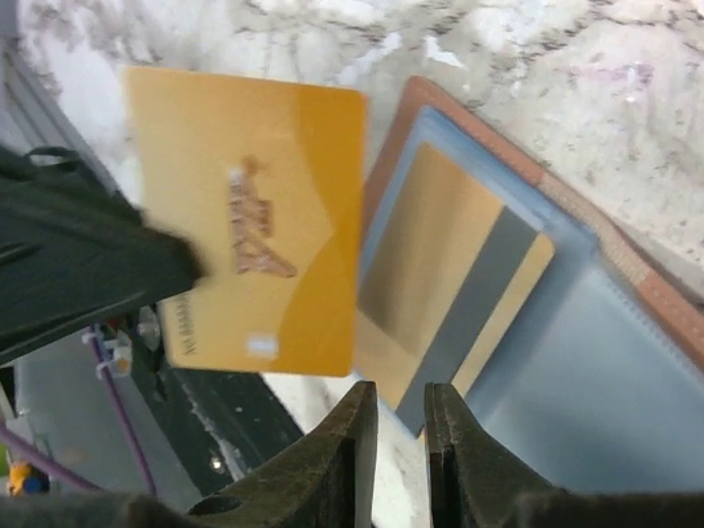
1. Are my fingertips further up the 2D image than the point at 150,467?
yes
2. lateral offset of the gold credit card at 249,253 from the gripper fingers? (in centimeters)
left: 4.0
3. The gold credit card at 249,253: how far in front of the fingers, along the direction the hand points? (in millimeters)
28
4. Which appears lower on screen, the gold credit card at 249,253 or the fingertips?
the fingertips
